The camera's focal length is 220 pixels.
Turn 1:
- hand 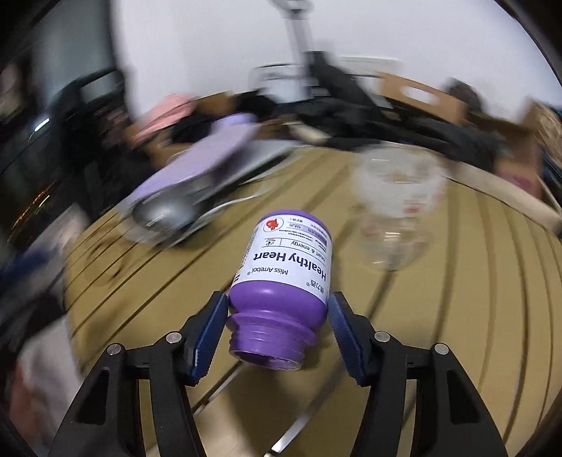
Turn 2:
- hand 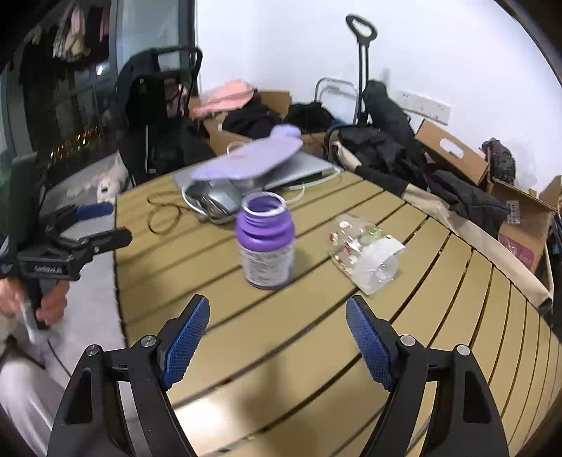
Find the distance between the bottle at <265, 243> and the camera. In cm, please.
20.5 cm.
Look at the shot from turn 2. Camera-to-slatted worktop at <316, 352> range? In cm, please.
19.0 cm.
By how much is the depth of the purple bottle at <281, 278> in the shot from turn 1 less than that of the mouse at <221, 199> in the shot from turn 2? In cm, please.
20.1 cm.
